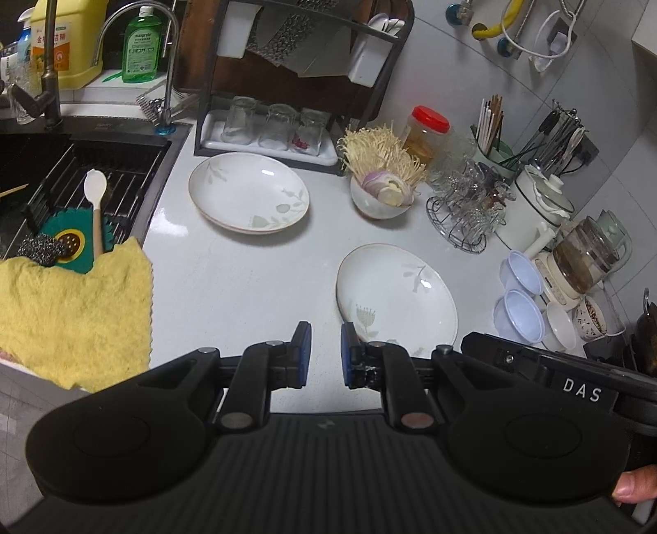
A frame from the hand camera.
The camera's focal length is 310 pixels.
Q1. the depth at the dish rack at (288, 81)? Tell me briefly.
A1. 0.508 m.

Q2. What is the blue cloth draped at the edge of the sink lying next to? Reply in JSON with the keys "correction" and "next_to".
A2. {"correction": "the cloth is yellow, not blue", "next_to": "a dark sink with a black rack in it"}

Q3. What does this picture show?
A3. It shows a black two-jawed gripper held over a white kitchen counter crowded with dishes, glasses and other kitchenware beside a sink.

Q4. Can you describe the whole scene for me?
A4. This is a kitchen counter seen from above, with a dark sink on the left and grey tiled walls behind. Plates with a leafy pattern sit in the open middle, while glasses, bowls, a jar, utensils and a glass pot crowd the back and right side. A black gripper reaches in from the bottom, and part of someone's hand shows at the lower right.

